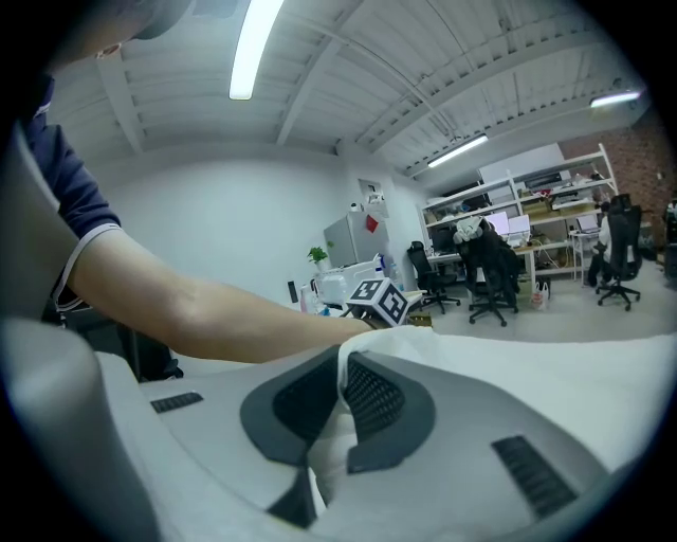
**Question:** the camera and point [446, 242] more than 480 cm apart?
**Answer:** no

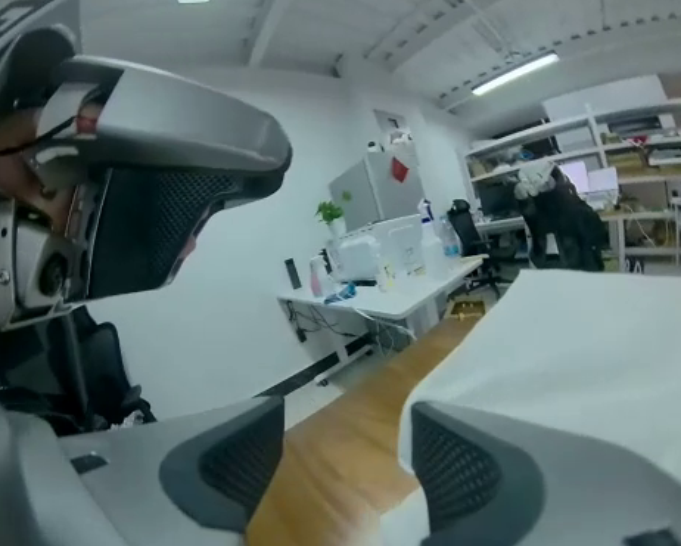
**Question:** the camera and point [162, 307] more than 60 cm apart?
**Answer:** yes

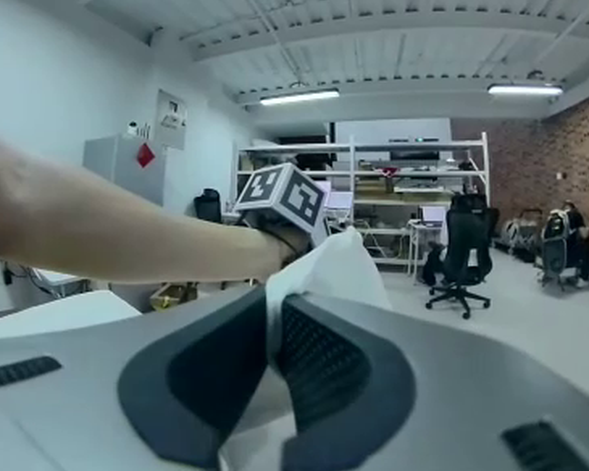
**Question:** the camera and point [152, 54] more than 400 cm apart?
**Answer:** no

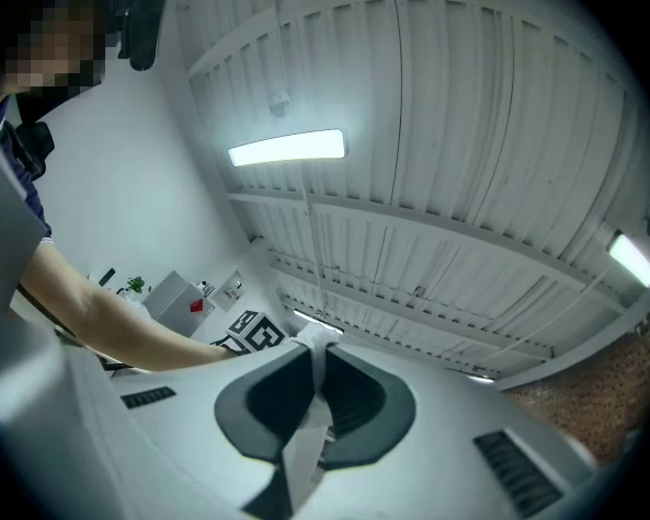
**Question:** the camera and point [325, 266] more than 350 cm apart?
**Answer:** no

